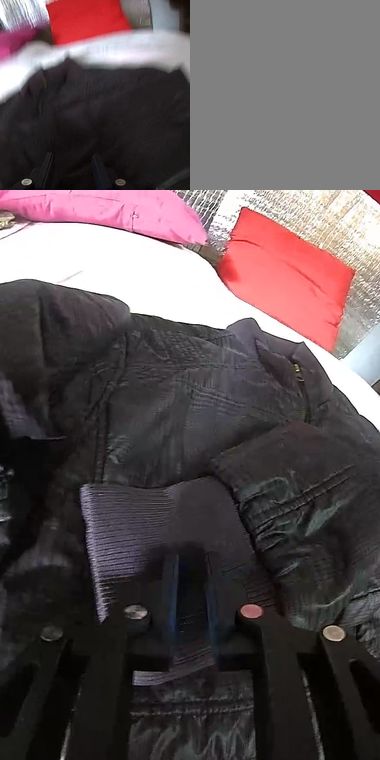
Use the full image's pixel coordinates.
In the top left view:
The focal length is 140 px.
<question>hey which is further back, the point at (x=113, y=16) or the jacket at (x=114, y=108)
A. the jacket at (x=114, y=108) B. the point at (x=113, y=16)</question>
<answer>B. the point at (x=113, y=16)</answer>
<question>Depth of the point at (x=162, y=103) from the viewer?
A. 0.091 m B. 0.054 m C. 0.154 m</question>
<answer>C. 0.154 m</answer>
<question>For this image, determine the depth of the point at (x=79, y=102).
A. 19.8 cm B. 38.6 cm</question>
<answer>A. 19.8 cm</answer>
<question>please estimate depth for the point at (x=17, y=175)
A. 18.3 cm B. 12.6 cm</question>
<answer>B. 12.6 cm</answer>
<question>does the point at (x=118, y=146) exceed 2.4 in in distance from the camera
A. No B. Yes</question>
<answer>B. Yes</answer>
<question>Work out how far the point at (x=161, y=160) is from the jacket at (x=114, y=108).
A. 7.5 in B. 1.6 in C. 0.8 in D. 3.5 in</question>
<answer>D. 3.5 in</answer>
